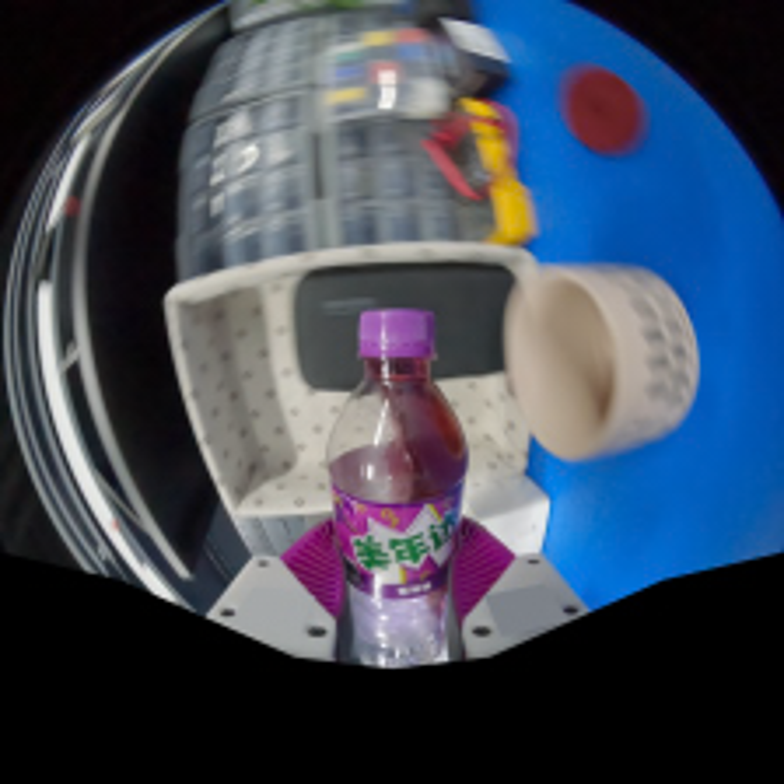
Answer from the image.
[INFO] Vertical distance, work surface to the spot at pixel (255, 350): 28.7 cm
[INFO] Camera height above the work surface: 18.7 cm
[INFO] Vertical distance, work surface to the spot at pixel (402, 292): 13.3 cm
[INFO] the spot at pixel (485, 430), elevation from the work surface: 2.3 cm
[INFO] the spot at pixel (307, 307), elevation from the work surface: 21.3 cm
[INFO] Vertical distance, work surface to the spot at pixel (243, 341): 29.9 cm
